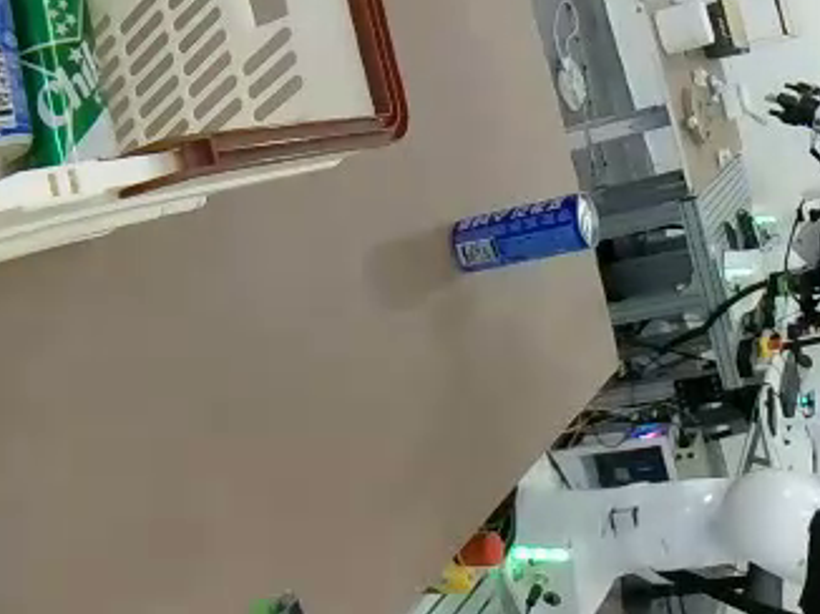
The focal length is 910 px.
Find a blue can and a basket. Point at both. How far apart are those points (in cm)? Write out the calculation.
Blue can: pixel (552, 227), depth: about 81.8 cm
Basket: pixel (245, 51), depth: about 40.5 cm
Gap across the image: about 16.7 cm
Depth gap = 81.8 - 40.5 = 41.3 cm
Total distance = sqrt(gap across the image^2 + depth gap^2) = sqrt(16.7^2 + 41.3^2) = 44.5 cm
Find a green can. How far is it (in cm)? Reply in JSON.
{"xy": [71, 127], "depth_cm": 40.2}
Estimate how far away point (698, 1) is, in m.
2.616
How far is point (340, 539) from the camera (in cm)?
63.4
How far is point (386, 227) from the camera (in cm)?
75.1
